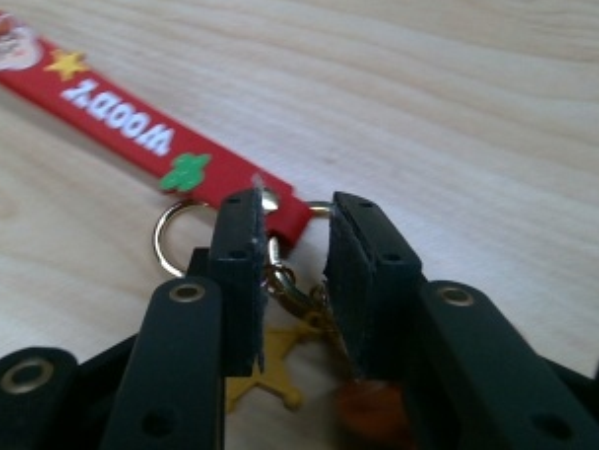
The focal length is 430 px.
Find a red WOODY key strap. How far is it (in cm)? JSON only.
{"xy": [199, 170], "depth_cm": 11.6}
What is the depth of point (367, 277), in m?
0.074
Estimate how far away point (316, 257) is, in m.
0.100
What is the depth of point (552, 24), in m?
0.150
